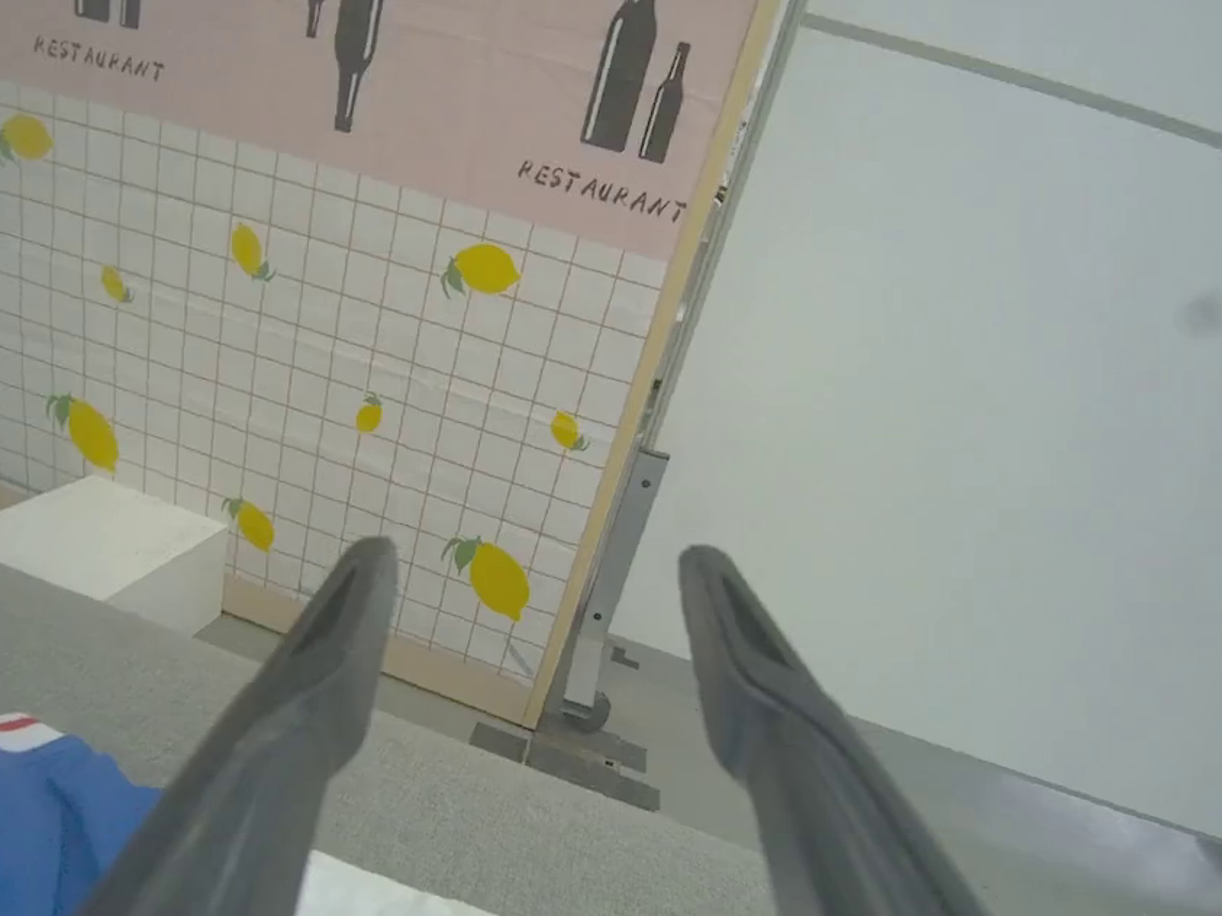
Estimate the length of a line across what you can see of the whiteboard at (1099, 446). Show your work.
Actual size: about 80.5 cm
Edges: (994, 761), (1200, 145)
Size in pixels = sqrt((1200 - 994)^2 + (761 - 145)^2) = 650 px
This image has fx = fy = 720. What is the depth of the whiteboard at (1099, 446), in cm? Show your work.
Distance = focal length * actual size / size in pixels = 720 * 80.5 / 650 = 89.2 cm
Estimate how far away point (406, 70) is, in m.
0.73
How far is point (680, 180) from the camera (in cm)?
70.5
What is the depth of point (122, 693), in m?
0.37
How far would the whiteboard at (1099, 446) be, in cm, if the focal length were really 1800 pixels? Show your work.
Distance = focal length * actual size / size in pixels = 1800 * 80.5 / 650 = 222.9 cm
